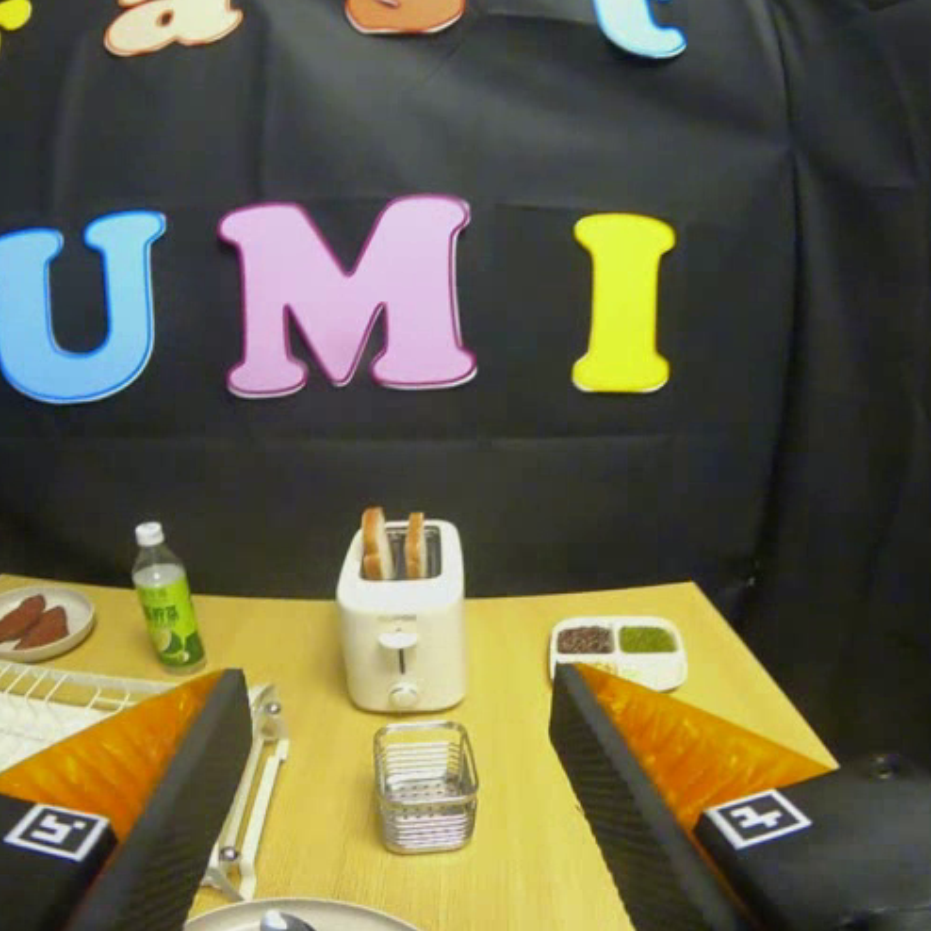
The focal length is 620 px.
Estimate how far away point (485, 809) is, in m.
0.425
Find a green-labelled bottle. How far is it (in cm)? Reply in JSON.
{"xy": [172, 626], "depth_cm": 61.8}
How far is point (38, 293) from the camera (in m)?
0.793
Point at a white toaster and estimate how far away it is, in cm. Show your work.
Location: (398, 617)
Edges: (340, 620), (463, 614)
Size in the image = sqrt((463 - 340)**2 + (620 - 614)**2) = 123 px
Actual size ~ 11.1 cm
Depth = focal length * actual size / size in the image = 620 * 11.1 / 123 = 56.0 cm
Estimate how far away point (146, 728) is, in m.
0.108
